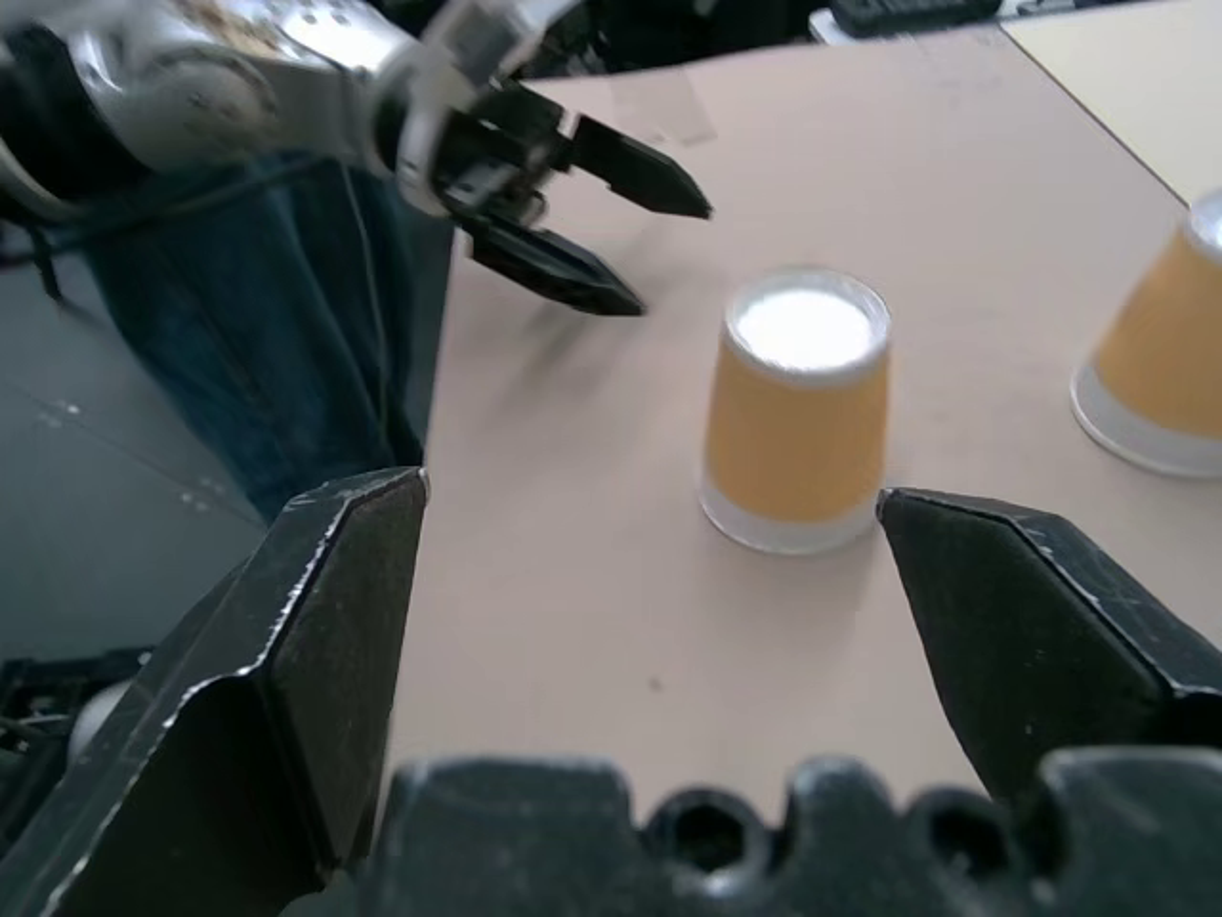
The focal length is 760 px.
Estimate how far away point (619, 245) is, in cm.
41.7
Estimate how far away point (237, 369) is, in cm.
70.6
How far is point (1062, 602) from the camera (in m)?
0.067
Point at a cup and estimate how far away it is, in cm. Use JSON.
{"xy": [795, 444], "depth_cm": 24.3}
